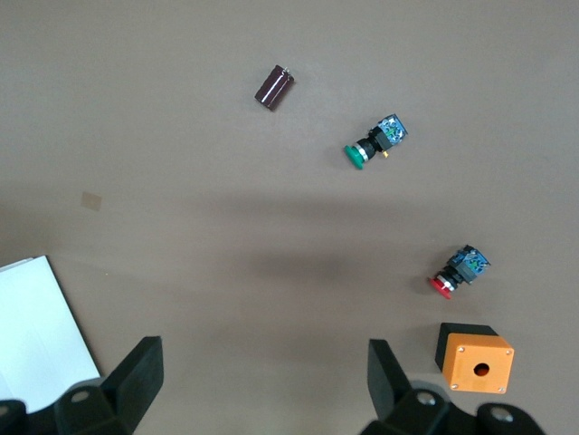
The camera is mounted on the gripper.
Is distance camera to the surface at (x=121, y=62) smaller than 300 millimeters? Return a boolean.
False
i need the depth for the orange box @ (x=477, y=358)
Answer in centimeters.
~47.5 centimeters
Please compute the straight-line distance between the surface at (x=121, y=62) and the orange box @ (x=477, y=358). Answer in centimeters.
~63.5 centimeters
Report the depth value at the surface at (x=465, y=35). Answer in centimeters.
~44.8 centimeters
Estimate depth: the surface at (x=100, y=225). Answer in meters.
~0.529 meters
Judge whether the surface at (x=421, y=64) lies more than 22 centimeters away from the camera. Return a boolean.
True
